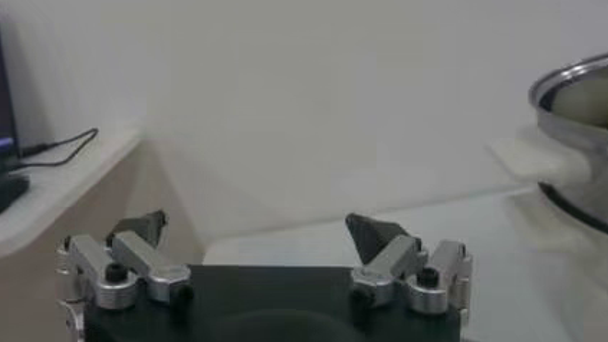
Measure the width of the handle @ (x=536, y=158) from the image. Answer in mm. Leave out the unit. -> 63
